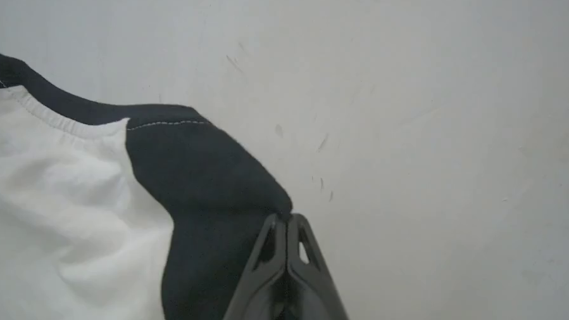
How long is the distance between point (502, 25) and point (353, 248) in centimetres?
29.7

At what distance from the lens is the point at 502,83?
0.299 meters

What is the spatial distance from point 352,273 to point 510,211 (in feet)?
0.693

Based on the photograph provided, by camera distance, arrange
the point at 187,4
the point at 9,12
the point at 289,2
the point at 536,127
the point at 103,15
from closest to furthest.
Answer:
the point at 536,127 < the point at 289,2 < the point at 187,4 < the point at 103,15 < the point at 9,12

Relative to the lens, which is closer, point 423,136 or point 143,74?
point 423,136

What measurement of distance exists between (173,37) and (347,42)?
230 mm

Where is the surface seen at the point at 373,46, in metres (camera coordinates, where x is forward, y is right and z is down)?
(0.334, 0.092, -0.117)

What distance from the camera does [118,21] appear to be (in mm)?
448

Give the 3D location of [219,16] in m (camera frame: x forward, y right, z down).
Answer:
(0.388, -0.078, -0.171)

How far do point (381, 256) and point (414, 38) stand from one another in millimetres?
266

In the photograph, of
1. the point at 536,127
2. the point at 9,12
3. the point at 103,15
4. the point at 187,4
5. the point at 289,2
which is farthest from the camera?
the point at 9,12

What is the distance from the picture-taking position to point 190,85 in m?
0.438

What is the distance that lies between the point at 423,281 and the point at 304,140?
0.240 m

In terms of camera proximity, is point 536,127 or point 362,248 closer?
point 536,127

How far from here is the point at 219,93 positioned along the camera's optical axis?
0.423 metres

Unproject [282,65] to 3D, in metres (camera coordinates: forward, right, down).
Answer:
(0.377, -0.003, -0.110)

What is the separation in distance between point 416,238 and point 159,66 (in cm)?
41.1

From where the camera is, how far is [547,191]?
0.310 metres

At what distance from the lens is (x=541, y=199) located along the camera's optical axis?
315mm

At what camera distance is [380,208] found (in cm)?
38.7

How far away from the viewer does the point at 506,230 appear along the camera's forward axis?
33.7cm

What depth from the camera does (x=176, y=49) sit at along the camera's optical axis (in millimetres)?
427
